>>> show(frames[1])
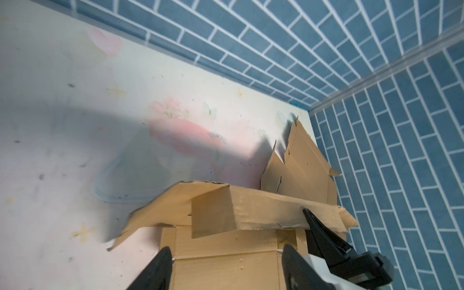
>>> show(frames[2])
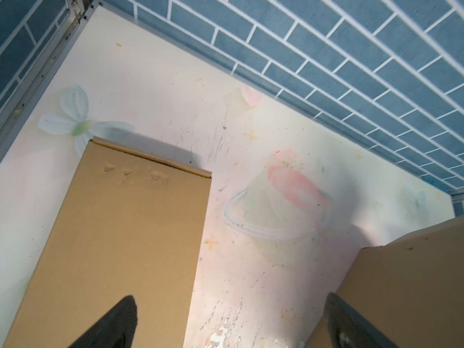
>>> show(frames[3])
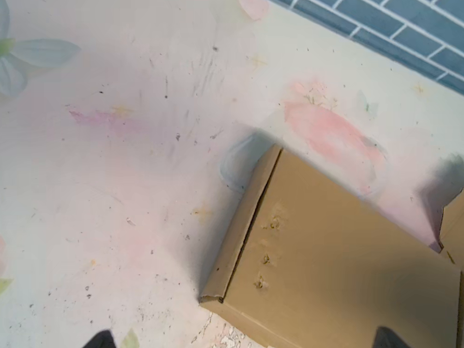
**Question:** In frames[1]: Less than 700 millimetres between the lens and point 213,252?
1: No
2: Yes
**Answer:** 2: Yes

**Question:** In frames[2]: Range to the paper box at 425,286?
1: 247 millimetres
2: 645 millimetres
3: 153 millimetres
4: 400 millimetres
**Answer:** 1: 247 millimetres

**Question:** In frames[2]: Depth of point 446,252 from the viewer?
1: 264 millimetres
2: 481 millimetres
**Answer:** 1: 264 millimetres

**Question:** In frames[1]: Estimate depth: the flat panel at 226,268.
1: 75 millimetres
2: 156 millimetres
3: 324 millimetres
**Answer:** 3: 324 millimetres

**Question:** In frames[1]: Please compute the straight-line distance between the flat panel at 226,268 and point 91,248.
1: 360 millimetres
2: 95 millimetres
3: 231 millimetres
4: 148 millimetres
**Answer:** 3: 231 millimetres

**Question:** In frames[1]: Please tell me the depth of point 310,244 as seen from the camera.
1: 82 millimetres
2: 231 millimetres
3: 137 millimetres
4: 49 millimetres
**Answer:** 2: 231 millimetres

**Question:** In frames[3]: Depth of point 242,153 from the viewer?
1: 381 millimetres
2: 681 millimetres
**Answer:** 1: 381 millimetres

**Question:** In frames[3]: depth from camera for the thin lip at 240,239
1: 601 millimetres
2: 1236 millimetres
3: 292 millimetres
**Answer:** 3: 292 millimetres

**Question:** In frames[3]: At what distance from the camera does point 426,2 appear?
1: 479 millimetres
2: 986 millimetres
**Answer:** 1: 479 millimetres

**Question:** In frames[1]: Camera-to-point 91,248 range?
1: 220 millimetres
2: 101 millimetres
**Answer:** 1: 220 millimetres

